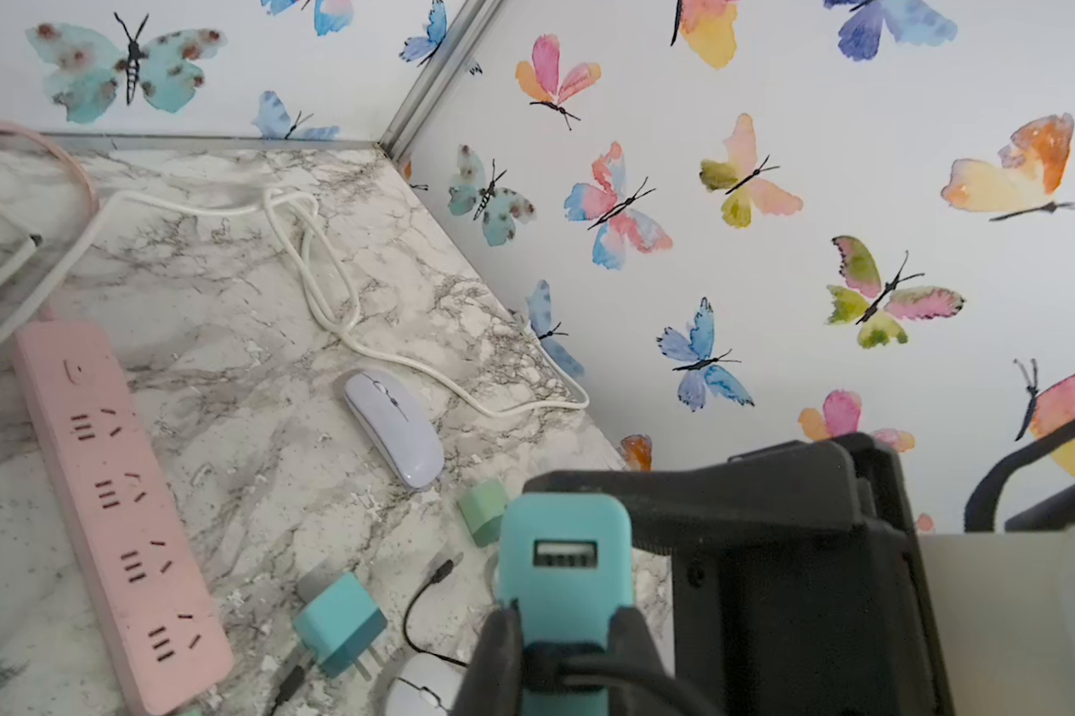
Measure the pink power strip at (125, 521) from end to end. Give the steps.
Actual size ≈ 23.0 cm
Endpoints: (58, 320), (186, 700)
Size in the image = sqrt((186 - 58)^2 + (700 - 320)^2) = 401 px
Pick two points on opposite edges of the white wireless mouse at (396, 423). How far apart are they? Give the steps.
Actual size ≈ 11.2 cm
Endpoints: (362, 371), (434, 480)
Size in the image = sqrt((434 - 362)^2 + (480 - 371)^2) = 131 px
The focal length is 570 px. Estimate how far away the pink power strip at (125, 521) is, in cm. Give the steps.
Depth = focal length * actual size / size in the image = 570 * 23.0 / 401 = 32.7 cm
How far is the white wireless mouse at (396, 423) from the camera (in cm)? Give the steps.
Depth = focal length * actual size / size in the image = 570 * 11.2 / 131 = 48.7 cm
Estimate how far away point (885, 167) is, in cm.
62.1
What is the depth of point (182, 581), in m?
0.324
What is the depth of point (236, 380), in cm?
45.1
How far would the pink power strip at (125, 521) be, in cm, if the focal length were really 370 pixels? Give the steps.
Depth = focal length * actual size / size in the image = 370 * 23.0 / 401 = 21.2 cm
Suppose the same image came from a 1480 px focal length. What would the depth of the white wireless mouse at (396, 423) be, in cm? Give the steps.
Depth = focal length * actual size / size in the image = 1480 * 11.2 / 131 = 126.5 cm
